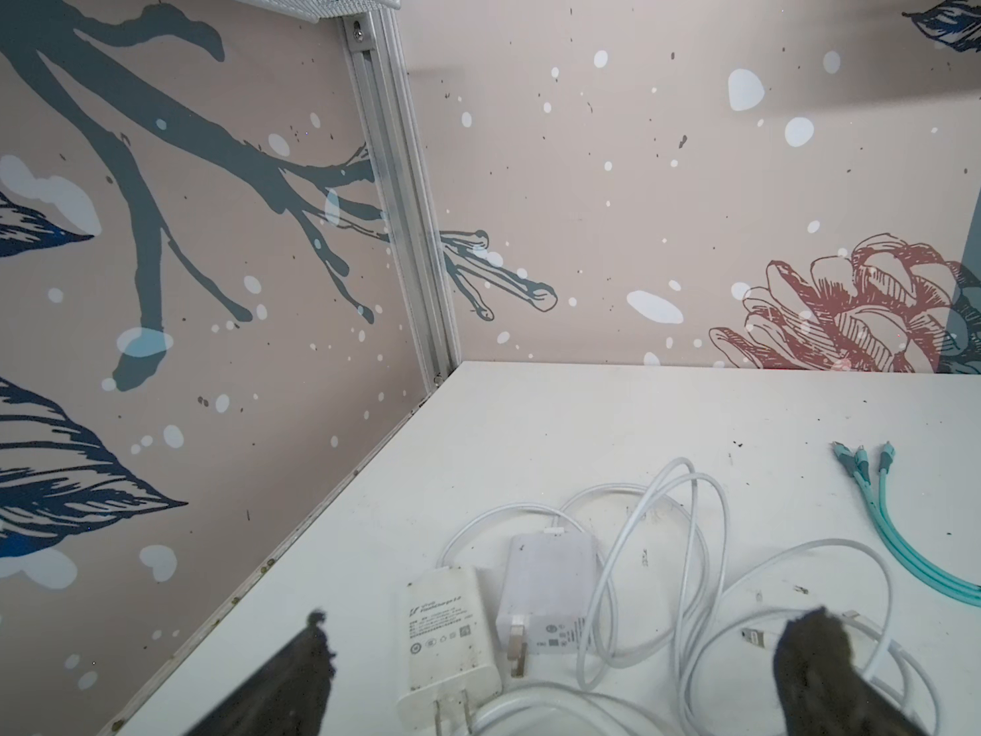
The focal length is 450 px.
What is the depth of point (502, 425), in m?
0.419
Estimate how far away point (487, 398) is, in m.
0.466
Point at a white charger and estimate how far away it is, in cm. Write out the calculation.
Position in the image: (446, 644)
Edges: (402, 654), (494, 654)
Apparent size = 494 − 402 = 92 px
Actual size ≈ 4.4 cm
Distance from the camera = focal length × actual size ÷ apparent size = 450 × 4.4 ÷ 92 = 21.5 cm
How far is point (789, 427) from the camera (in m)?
0.367
